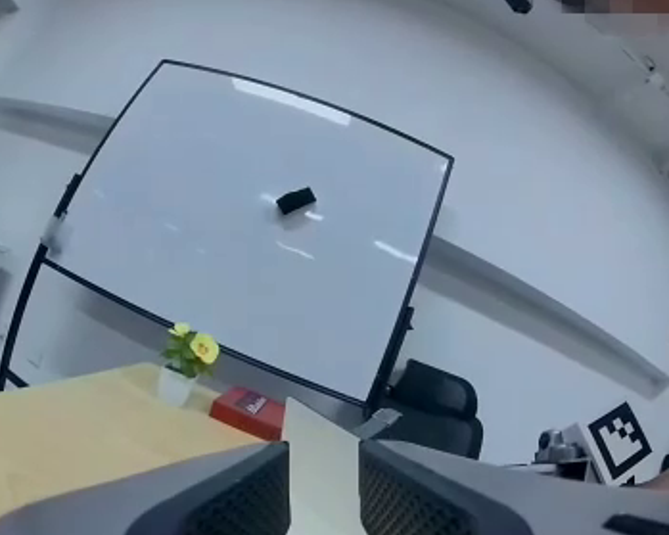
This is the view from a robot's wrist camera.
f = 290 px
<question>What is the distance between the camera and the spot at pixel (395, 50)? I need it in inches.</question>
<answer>About 53.2 inches</answer>
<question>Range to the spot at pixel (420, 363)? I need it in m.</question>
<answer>About 1.066 meters</answer>
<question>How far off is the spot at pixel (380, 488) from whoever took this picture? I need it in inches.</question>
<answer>About 3.5 inches</answer>
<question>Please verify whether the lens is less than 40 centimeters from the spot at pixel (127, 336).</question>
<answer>No</answer>
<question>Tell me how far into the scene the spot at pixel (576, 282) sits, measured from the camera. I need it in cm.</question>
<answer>About 115.5 centimeters</answer>
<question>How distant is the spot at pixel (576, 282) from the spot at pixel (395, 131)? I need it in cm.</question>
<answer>About 109.1 centimeters</answer>
